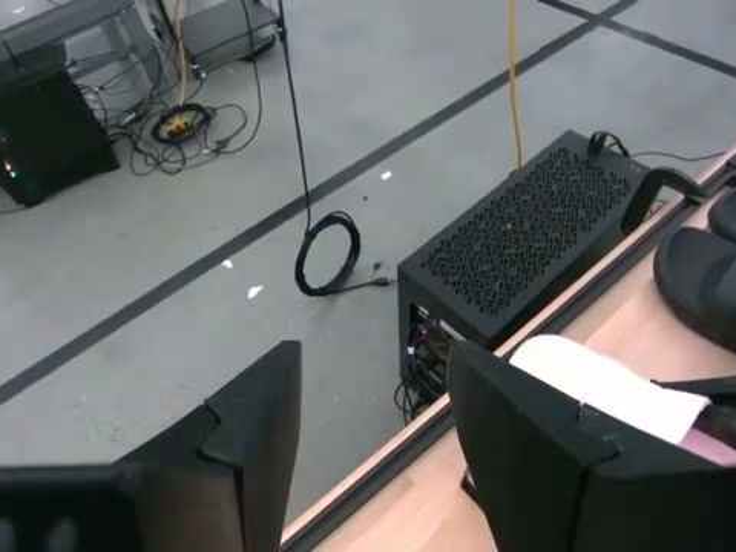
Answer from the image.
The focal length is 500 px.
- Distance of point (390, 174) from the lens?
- 2.03 meters
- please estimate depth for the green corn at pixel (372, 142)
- green corn not visible
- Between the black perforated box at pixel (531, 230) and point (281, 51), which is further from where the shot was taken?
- point (281, 51)
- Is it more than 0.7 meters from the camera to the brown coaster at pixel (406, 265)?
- no brown coaster visible
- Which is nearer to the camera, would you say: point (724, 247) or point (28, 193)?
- point (724, 247)
